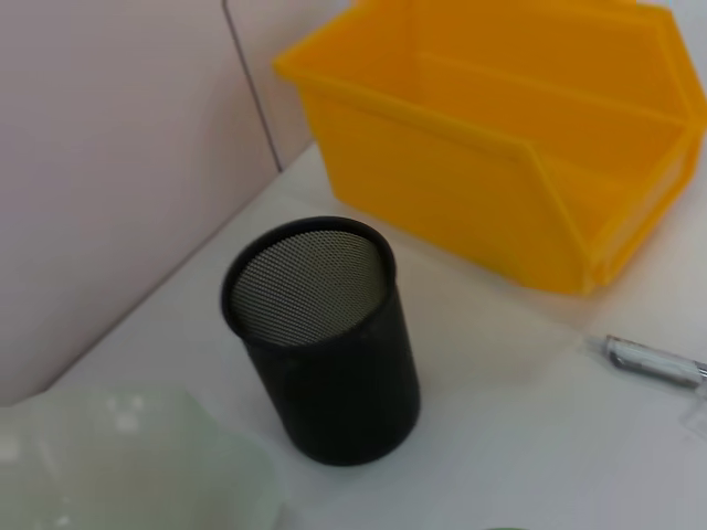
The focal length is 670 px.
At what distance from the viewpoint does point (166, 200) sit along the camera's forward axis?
45.5 cm

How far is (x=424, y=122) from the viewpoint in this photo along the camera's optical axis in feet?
1.16

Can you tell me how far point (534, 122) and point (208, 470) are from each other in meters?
0.31

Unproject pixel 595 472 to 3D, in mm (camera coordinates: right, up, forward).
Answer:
(119, -98, 324)

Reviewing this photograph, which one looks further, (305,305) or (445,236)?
(445,236)

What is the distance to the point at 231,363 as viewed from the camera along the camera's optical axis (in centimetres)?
41.4

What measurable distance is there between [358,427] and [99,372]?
0.19 meters

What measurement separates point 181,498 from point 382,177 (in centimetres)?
22.2

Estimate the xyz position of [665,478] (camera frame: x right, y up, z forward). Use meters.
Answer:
(0.148, -0.098, 0.315)

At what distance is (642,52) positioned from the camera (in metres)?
0.38

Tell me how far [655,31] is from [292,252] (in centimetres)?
23.3

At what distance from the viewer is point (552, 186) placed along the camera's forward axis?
0.32 meters

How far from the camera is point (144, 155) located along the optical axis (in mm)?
428

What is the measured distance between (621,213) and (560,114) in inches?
4.73

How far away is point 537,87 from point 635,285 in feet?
0.48

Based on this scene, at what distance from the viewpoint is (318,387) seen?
30.1 cm

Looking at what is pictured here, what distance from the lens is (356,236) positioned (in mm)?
329

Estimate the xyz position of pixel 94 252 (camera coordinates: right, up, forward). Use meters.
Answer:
(-0.157, 0.010, 0.422)

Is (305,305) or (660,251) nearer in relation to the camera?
(305,305)

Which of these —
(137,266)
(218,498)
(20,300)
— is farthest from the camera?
(137,266)

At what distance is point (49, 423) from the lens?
34.3 centimetres

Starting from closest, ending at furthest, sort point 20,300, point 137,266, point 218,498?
point 218,498 < point 20,300 < point 137,266
